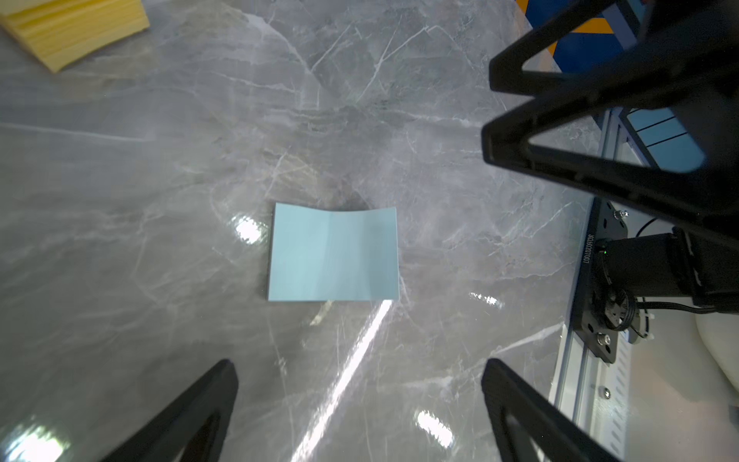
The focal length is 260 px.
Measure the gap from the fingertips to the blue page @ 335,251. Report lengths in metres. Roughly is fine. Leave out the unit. 0.08
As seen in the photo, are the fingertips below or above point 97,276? below
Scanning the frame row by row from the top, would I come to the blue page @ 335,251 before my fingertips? yes
